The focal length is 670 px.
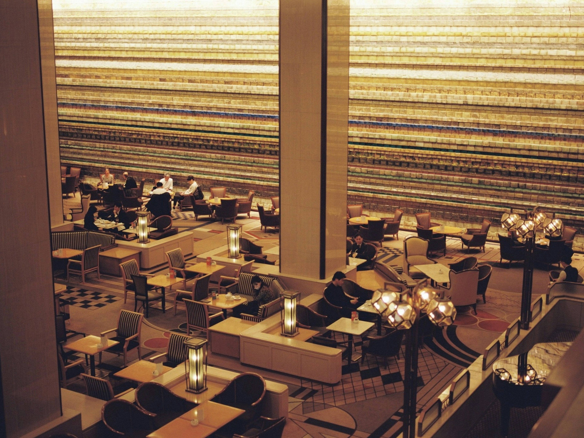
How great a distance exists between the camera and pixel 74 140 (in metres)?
20.6

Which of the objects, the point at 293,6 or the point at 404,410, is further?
the point at 293,6

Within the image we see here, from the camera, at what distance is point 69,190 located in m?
18.9

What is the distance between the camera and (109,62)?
62.5 feet

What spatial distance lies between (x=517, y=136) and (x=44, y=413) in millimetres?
10687

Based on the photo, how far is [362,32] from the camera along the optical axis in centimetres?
1480

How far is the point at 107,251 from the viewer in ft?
39.6

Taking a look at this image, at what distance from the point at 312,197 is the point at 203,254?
299 centimetres

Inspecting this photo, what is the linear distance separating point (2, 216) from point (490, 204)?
35.5ft

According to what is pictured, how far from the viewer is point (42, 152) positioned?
571 cm

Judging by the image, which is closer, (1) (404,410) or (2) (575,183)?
(1) (404,410)

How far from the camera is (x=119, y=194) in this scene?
16.6 metres

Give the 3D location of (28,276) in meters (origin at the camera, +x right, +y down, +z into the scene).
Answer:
(-2.21, 0.48, 5.64)

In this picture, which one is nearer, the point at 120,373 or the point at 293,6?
the point at 120,373

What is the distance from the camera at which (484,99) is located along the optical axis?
44.8 ft

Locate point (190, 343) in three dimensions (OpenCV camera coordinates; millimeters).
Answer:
(-1042, 1268, 6880)

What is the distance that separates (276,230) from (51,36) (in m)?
6.06

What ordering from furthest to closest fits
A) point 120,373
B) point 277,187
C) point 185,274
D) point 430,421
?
point 277,187 > point 185,274 > point 120,373 > point 430,421

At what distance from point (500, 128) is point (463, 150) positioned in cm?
88

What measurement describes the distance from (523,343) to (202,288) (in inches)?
177

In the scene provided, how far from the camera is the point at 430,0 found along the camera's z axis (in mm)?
13910

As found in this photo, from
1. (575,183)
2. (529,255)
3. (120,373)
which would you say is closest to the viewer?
(120,373)

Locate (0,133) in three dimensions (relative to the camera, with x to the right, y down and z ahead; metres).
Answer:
(-2.31, -0.68, 5.33)
